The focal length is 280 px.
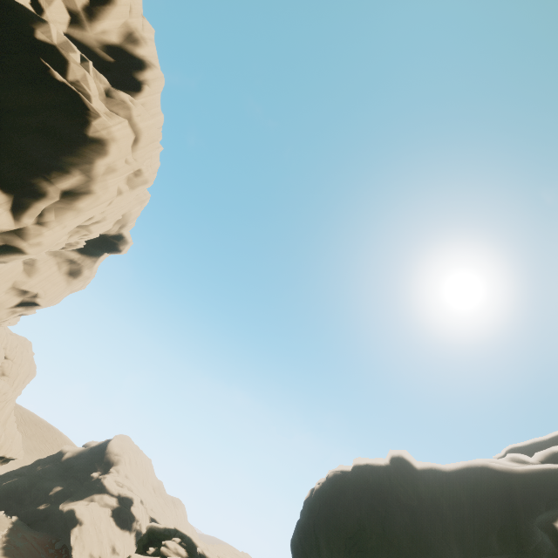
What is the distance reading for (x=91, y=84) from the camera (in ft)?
65.3

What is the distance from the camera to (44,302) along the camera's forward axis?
123ft

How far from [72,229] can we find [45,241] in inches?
161

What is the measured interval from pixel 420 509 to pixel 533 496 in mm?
8639

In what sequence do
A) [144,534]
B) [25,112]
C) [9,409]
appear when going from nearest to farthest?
[25,112] < [144,534] < [9,409]

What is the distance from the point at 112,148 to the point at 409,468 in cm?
3805

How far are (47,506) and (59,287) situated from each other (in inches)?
1976

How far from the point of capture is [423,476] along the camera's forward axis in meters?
25.3

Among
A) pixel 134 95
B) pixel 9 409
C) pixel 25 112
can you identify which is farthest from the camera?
pixel 9 409

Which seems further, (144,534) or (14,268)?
(14,268)

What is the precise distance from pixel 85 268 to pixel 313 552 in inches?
1711

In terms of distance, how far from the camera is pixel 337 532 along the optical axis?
26.2 metres

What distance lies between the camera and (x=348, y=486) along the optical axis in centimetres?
2928

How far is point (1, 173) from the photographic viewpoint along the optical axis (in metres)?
20.3

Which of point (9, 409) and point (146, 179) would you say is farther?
point (9, 409)

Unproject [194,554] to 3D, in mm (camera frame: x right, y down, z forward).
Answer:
(-5084, 16622, 16859)

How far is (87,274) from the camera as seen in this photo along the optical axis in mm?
40344

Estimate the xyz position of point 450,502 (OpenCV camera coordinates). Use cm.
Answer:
(1409, 1840, 2295)

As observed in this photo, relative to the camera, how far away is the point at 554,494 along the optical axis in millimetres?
19562

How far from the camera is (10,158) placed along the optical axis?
65.6 feet

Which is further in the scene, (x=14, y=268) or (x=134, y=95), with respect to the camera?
(x=14, y=268)

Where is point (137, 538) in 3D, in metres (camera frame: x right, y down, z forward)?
(-28.83, 52.79, 56.78)

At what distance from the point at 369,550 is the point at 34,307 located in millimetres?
46741
